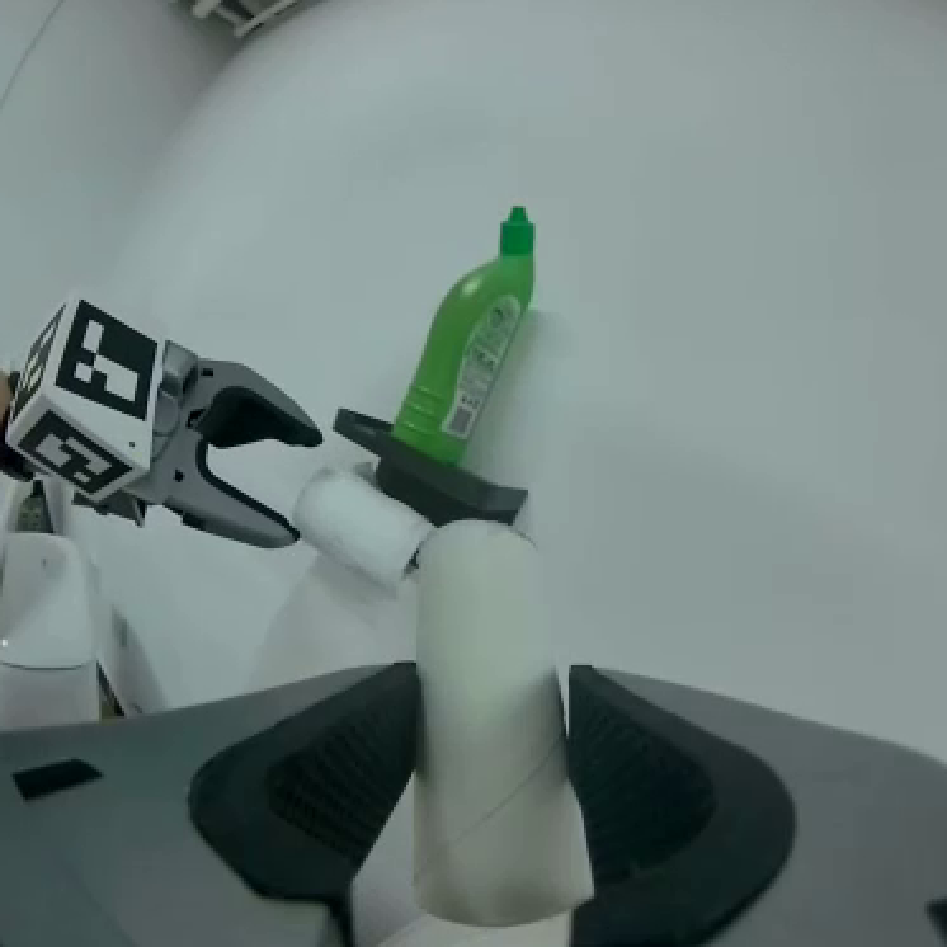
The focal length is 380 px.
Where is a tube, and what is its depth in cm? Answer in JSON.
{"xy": [491, 707], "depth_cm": 9.5}
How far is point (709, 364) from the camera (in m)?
0.29
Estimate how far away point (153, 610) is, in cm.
63.2
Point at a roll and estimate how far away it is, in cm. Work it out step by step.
Pixel: (356, 526)
Endpoints: (336, 560), (381, 492)
Span in the image = √((381 - 336)² + (560 - 492)²) = 82 px
Actual span ≈ 6.6 cm
Distance = focal length × actual span / span in the image = 380 × 6.6 / 82 = 30.6 cm
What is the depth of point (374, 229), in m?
0.46
